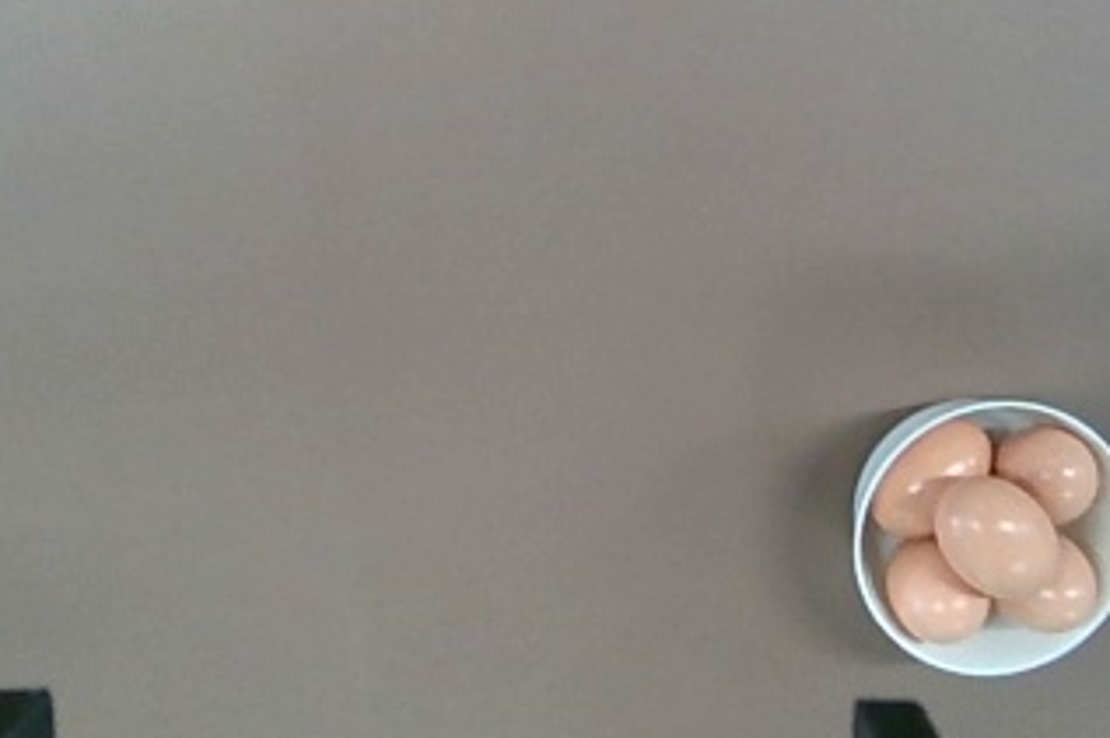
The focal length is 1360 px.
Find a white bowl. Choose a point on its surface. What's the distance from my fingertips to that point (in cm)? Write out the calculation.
Where the fingertips would meet: pixel (466, 729), depth: about 16.4 cm
White bowl: pixel (1010, 648), depth: about 56.5 cm
Forward = object depth - fingertip depth = 56.5 - 16.4 = 40.1 cm
Right of the fingertips: about 20.1 cm
Down from the fingertips: about 11.3 cm
Distance = sqrt(forward^2 + right^2 + down^2) = sqrt(40.1^2 + 20.1^2 + 11.3^2) = 46.3 cm
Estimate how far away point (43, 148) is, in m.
0.562
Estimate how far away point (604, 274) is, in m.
0.578
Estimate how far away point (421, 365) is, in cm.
58.2
